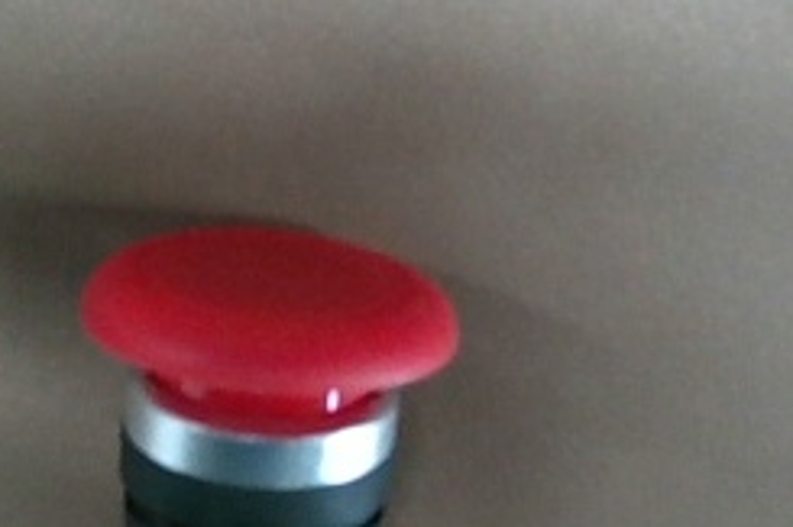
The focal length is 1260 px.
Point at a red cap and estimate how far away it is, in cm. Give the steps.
Position in the image: (267, 331)
Opposite edges: (89, 329), (457, 329)
Apparent span = 457 - 89 = 368 px
Physical span: about 3.8 cm
Depth = focal length * physical span / apparent span = 1260 * 3.8 / 368 = 13.0 cm
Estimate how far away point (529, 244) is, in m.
0.147
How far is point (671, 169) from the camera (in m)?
0.145
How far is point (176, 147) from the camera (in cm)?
14.5
